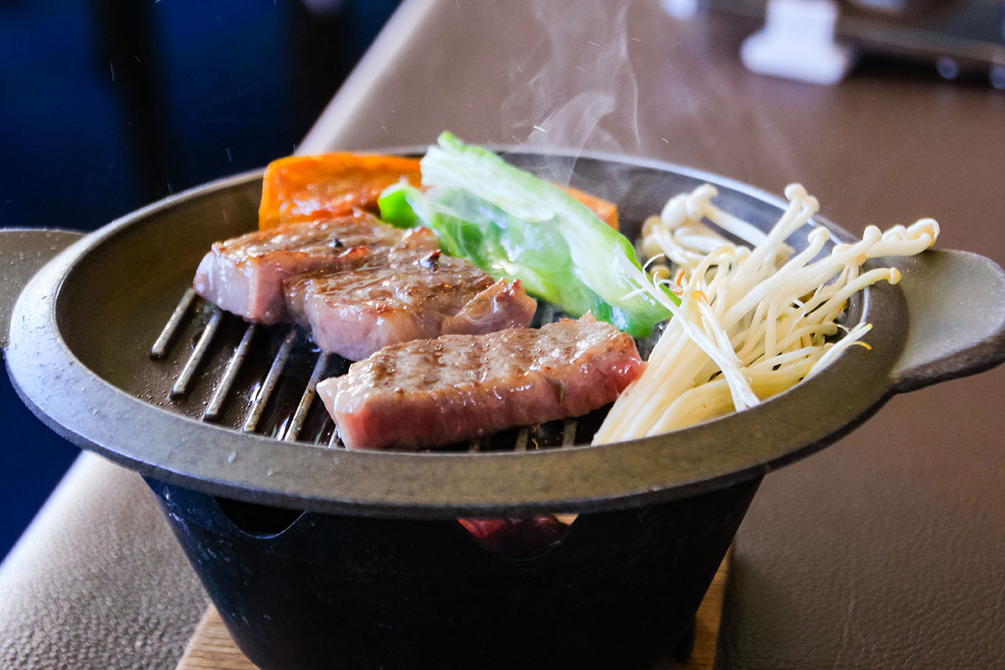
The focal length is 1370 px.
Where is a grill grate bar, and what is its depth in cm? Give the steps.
Location: (270, 382)
Opposite edges: (246, 432), (295, 327)
Size in the image = sqrt((295 - 246)**2 + (432 - 327)**2) = 116 px
Real size ~ 2.5 cm
Depth = focal length * real size / size in the image = 1370 * 2.5 / 116 = 29.5 cm
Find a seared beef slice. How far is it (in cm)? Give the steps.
Location: (481, 384)
Opposite edges: (330, 412), (637, 354)
Size in the image = sqrt((637 - 330)**2 + (412 - 354)**2) = 312 px
Real size ~ 6.4 cm
Depth = focal length * real size / size in the image = 1370 * 6.4 / 312 = 28.1 cm
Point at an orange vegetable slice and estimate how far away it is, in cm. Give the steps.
Location: (352, 188)
Opposite edges: (261, 185), (617, 209)
Size in the image = sqrt((617 - 261)**2 + (209 - 185)**2) = 357 px
Real size ~ 9.3 cm
Depth = focal length * real size / size in the image = 1370 * 9.3 / 357 = 35.7 cm
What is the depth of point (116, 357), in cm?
31.1
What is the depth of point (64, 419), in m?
0.253
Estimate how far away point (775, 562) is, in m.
0.341
